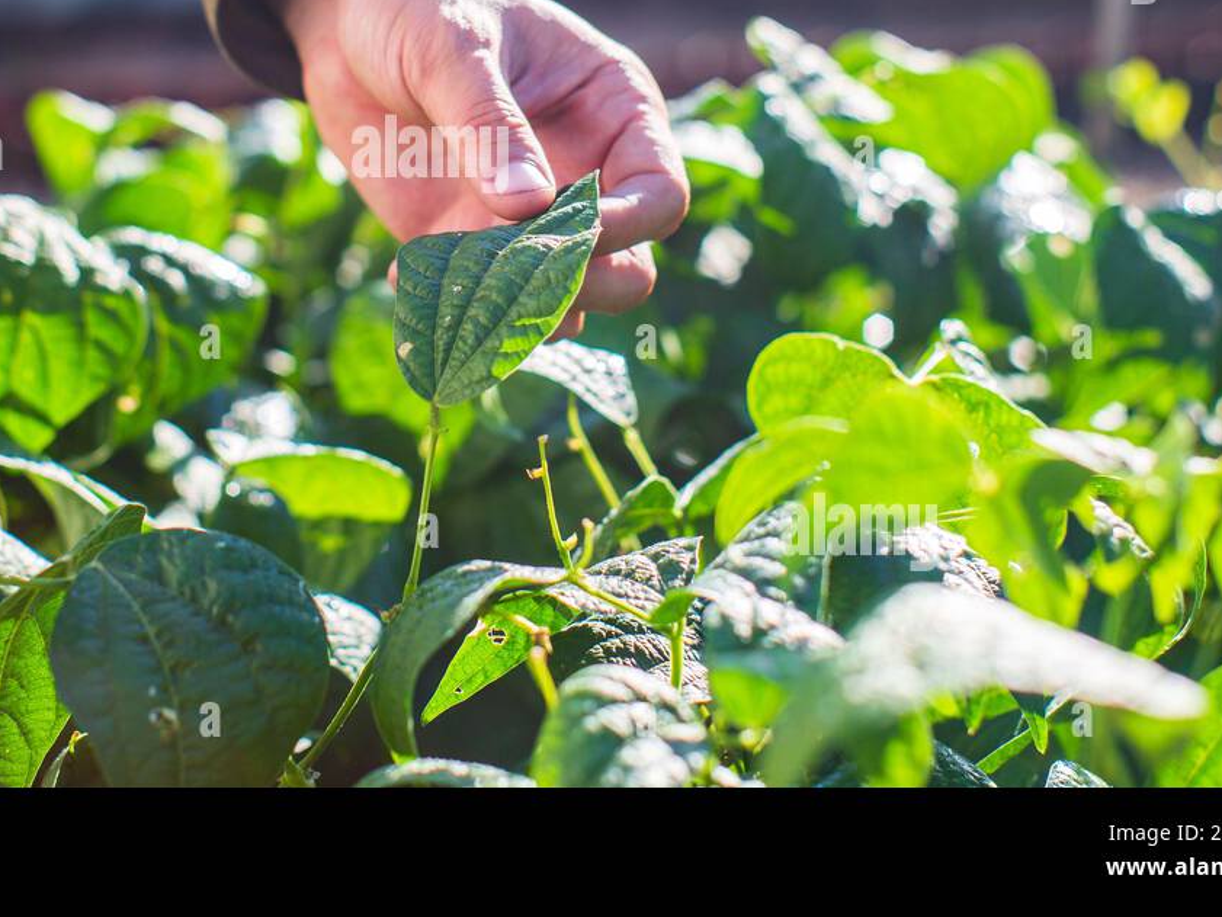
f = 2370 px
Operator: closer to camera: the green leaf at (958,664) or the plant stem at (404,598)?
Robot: the green leaf
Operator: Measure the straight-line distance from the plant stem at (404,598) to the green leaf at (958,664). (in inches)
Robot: 6.8 inches
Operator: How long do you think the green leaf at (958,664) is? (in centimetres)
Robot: 7.7 centimetres
